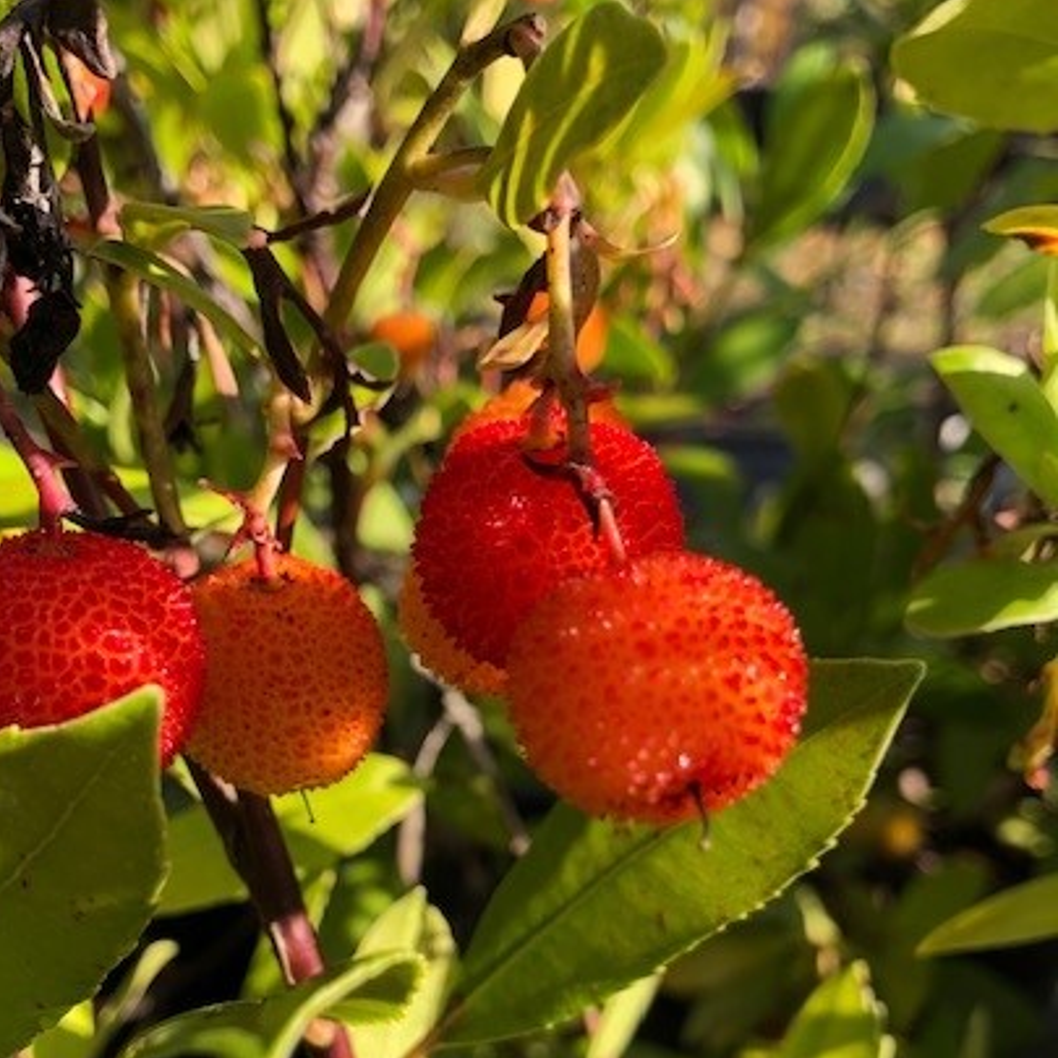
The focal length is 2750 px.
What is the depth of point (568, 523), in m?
0.202
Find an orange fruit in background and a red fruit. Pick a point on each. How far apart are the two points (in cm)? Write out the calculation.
Orange fruit in background: at (286, 675), depth: about 20.7 cm
Red fruit: at (657, 688), depth: about 19.0 cm
Offset in the image plane: about 2.7 cm
Depth offset = 20.7 - 19.0 = 1.7 cm
Straight-line distance = sqrt(offset in the image plane^2 + depth offset^2) = sqrt(2.7^2 + 1.7^2) = 3.2 cm
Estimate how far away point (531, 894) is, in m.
0.246
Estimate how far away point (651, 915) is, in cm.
23.3
